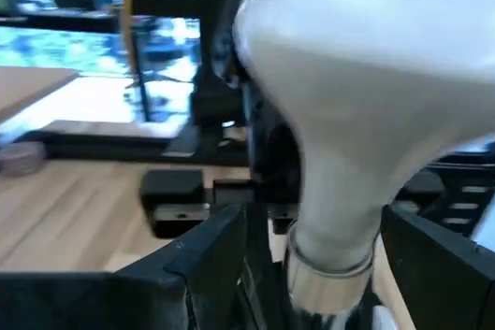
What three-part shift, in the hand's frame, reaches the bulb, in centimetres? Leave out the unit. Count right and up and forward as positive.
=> 0.7, 5.7, -1.6
